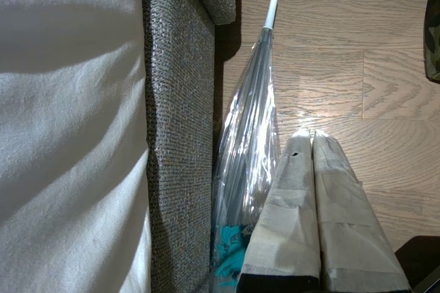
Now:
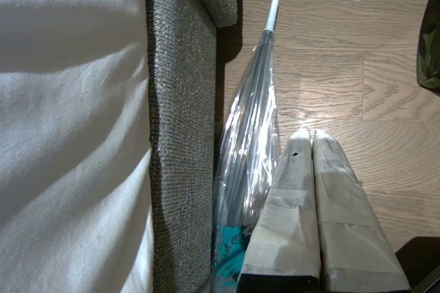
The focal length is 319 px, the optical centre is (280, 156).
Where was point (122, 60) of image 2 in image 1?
[118, 59]
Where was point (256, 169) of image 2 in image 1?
[255, 168]
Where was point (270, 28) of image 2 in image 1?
[269, 25]
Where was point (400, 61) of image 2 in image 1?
[401, 59]
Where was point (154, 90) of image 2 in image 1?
[152, 90]
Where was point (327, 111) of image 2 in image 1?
[326, 110]
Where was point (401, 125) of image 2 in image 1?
[401, 124]
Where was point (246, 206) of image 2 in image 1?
[245, 206]
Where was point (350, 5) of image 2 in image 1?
[350, 2]
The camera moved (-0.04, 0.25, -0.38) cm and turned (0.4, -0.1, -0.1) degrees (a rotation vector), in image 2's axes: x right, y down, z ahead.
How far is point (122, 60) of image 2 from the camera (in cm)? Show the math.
In image 1: (118, 59)
Lens distortion: small
With the camera's turn undone = (118, 59) rotated by (-0.4, 0.1, 0.1) degrees = (119, 61)
Disparity in x = 119 - 122 = -3 px, too small to triangulate
Estimated depth: about 22.8 cm
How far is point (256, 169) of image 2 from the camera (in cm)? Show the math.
In image 1: (255, 168)
Lens distortion: small
With the camera's turn undone = (255, 168) rotated by (-0.4, 0.1, 0.1) degrees = (256, 170)
Disparity in y = 170 - 169 = 1 px, too small to triangulate
Estimated depth: about 54.8 cm
